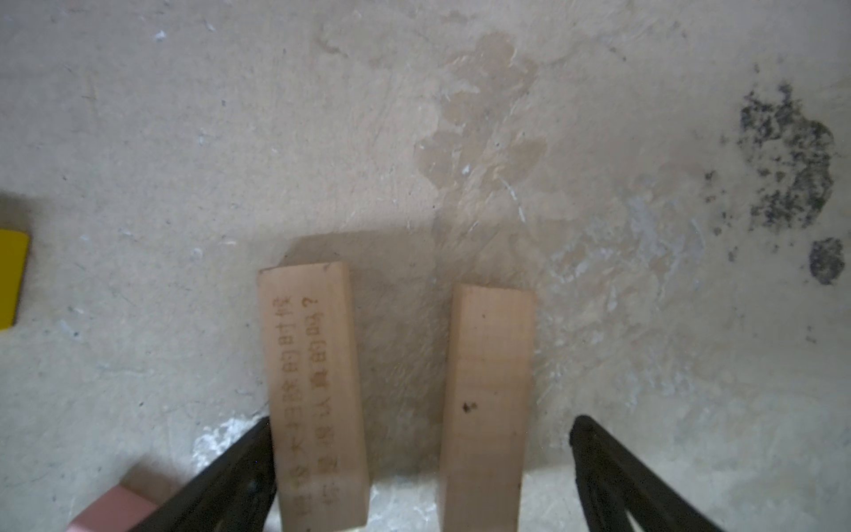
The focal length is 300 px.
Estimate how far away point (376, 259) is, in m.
0.104
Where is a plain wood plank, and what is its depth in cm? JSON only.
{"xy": [306, 294], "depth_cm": 8.7}
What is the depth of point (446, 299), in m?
0.107
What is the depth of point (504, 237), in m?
0.110
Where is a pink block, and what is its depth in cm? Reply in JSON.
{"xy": [113, 514], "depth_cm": 8.6}
